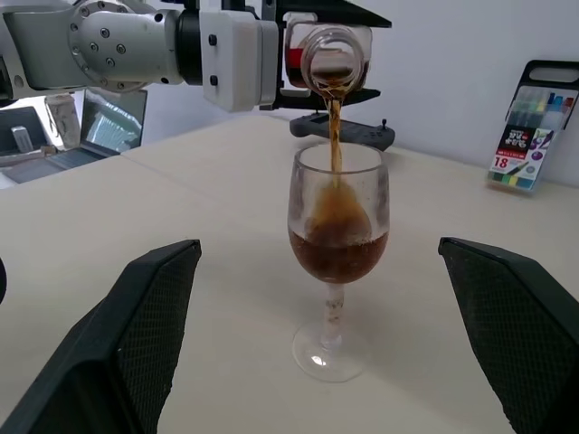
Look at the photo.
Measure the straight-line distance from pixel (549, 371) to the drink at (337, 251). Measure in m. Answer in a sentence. The distance separating pixel (549, 371) and the drink at (337, 251) is roughly 0.173m.
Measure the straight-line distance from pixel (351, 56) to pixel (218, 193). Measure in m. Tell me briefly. The distance separating pixel (351, 56) and pixel (218, 193) is roughly 0.403m.
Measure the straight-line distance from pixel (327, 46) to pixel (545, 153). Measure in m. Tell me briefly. The distance separating pixel (327, 46) and pixel (545, 153) is roughly 0.497m.
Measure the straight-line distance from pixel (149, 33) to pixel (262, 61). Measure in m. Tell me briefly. The distance separating pixel (149, 33) and pixel (262, 61) is roughly 0.081m.
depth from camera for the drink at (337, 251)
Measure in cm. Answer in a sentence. In this image, the depth of the drink at (337, 251) is roughly 23.4cm.
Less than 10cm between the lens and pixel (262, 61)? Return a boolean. False
